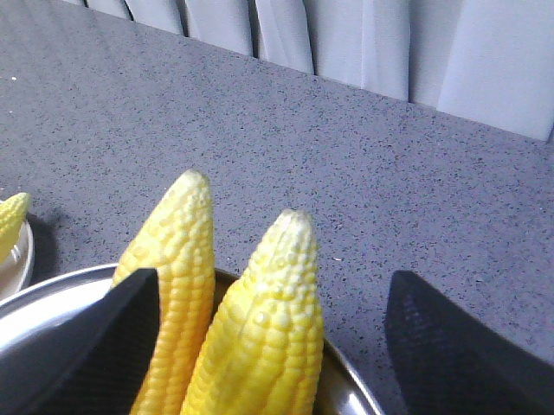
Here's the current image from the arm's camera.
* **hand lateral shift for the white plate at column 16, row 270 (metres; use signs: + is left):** 0.217
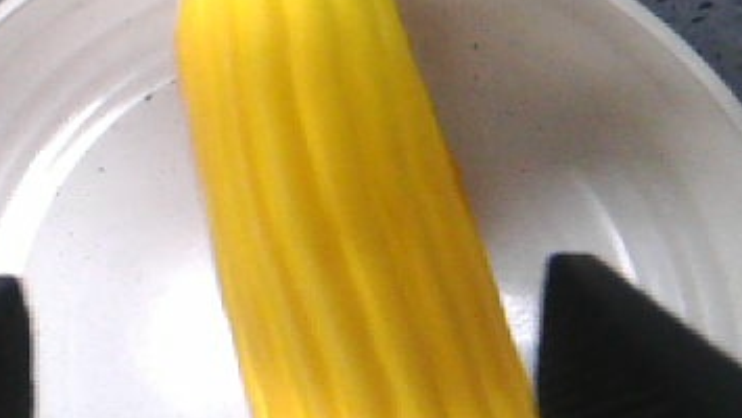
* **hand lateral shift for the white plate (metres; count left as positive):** 0.051
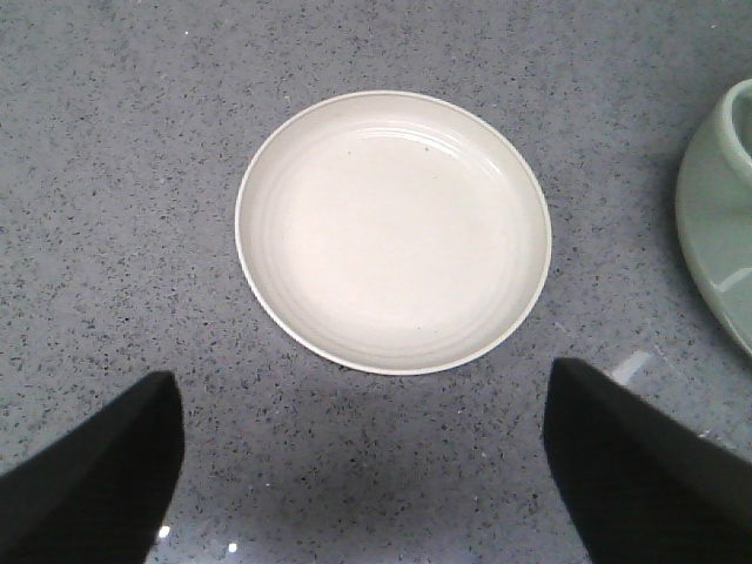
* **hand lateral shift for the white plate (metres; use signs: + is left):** -0.024
